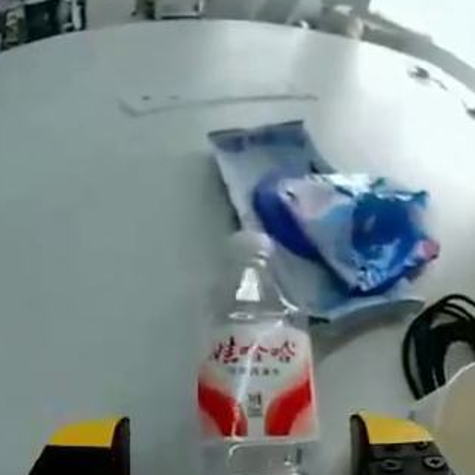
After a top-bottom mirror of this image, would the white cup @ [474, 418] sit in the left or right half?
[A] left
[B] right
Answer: B
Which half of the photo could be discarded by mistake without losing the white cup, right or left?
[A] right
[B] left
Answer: B
